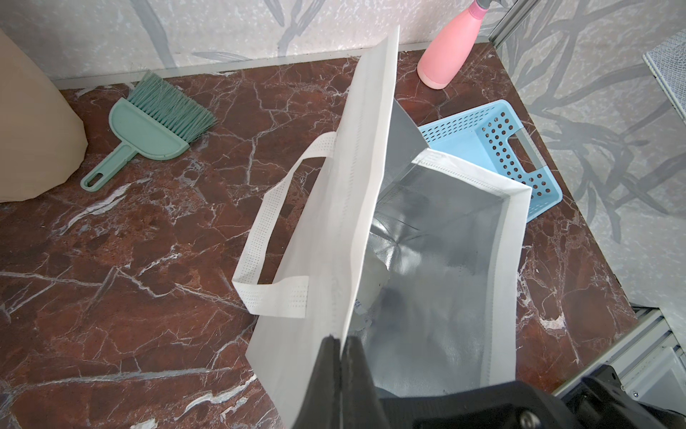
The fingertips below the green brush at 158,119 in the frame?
yes

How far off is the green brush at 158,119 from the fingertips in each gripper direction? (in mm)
left: 290 / up: 40 / forward: 340

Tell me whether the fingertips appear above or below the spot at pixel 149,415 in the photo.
above

